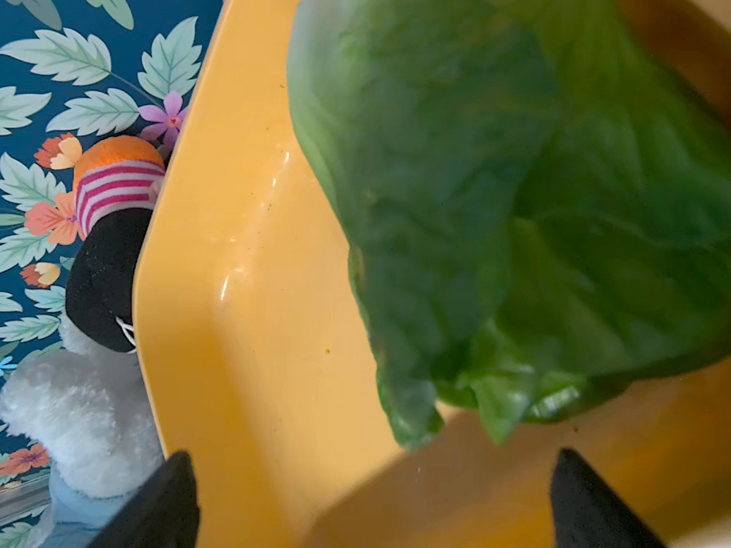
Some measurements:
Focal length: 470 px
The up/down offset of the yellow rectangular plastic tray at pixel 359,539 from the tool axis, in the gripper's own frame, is 19.9 cm down.
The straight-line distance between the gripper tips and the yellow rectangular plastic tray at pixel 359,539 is 22.4 cm.
